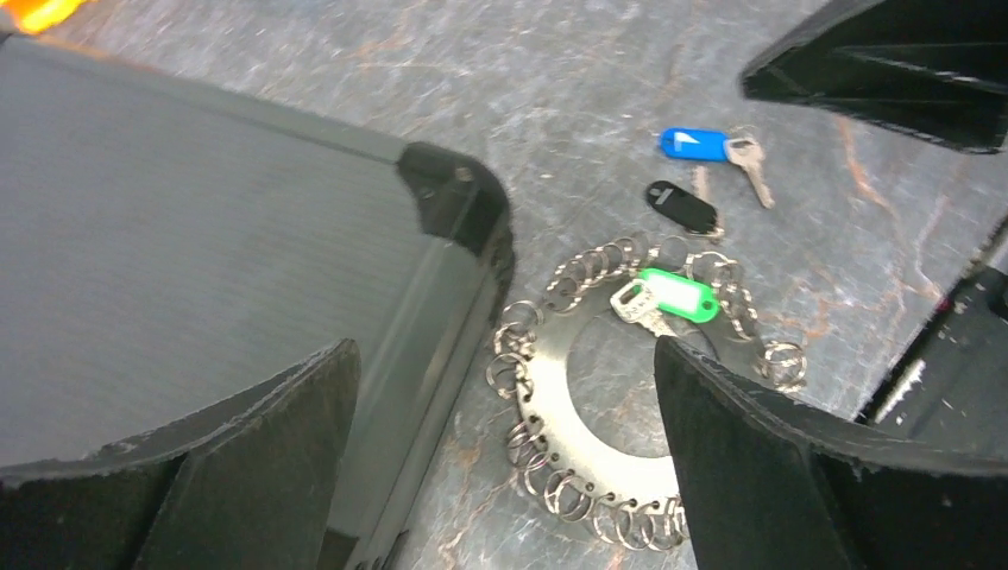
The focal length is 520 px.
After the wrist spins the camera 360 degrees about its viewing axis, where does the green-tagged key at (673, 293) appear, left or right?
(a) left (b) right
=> b
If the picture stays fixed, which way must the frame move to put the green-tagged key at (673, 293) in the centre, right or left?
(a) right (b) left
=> a
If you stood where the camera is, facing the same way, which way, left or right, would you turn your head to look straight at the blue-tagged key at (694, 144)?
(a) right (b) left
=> a
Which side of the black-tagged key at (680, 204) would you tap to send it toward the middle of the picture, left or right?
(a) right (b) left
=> a
